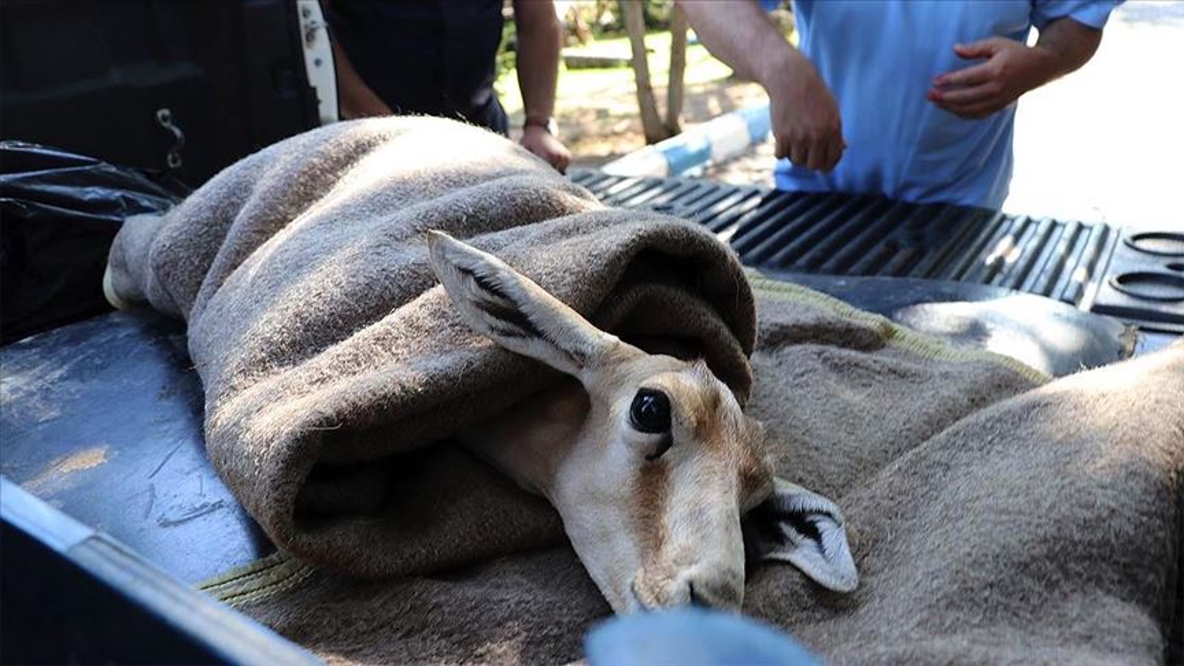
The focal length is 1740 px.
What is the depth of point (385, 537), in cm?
120.6
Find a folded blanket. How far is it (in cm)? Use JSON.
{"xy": [395, 337], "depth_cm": 126.9}
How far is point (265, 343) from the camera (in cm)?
130.1
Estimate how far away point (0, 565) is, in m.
0.90
